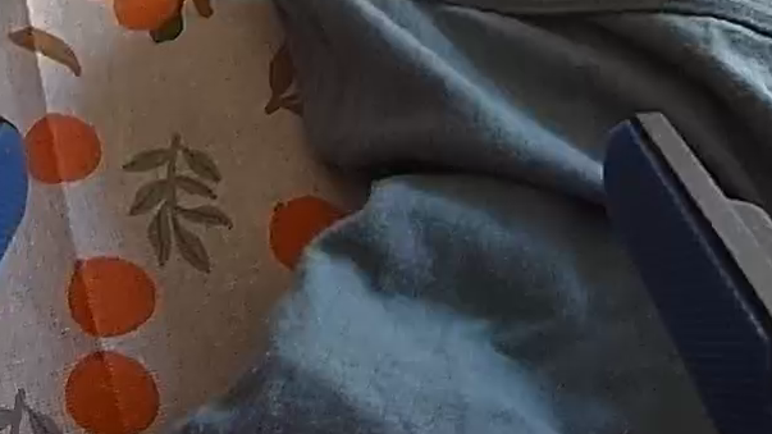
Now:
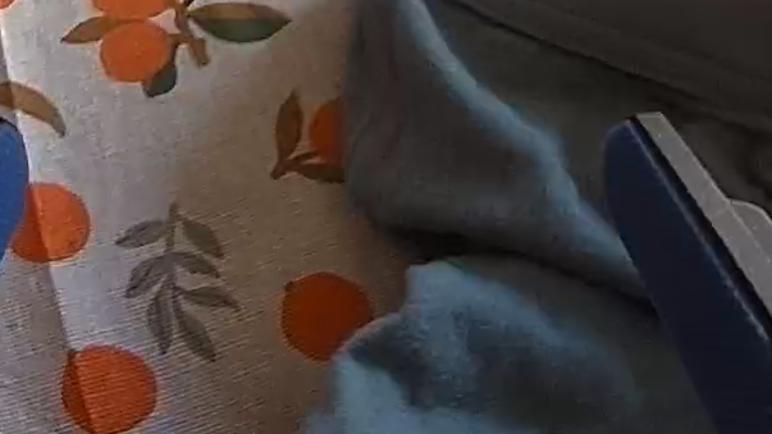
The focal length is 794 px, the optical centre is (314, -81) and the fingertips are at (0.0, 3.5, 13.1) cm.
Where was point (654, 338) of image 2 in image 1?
[601, 239]
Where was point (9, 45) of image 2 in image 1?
out of view
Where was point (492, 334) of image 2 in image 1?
[444, 229]
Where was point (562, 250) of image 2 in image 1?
[514, 163]
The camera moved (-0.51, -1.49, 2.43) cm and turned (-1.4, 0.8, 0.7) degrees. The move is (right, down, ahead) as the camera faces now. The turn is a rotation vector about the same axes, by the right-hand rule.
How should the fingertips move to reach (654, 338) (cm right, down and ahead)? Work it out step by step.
Match in image 1: (601, 239)
Lens distortion: too large to triangulate
Estimated depth ≈ 12.7 cm
Right of the camera ≈ 6.6 cm
Down from the camera ≈ 8.1 cm
From the fingertips = (right, down, depth) - fingertips = (6.6, 8.1, 12.7) - (0.0, 3.5, 13.1) = (6.6, 4.6, -0.4) cm
Is that point where the fingertips would close? no
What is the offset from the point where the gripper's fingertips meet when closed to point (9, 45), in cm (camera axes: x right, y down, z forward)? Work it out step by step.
Match in image 1: out of view, so can't triangulate
Estimated depth ≈ 19.9 cm
Right of the camera ≈ -8.1 cm
Down from the camera ≈ 3.3 cm
From the fingertips = (right, down, depth) - fingertips = (-8.1, 3.3, 19.9) - (0.0, 3.5, 13.1) = (-8.1, -0.2, 6.8) cm
Is that point where the fingertips would close? no
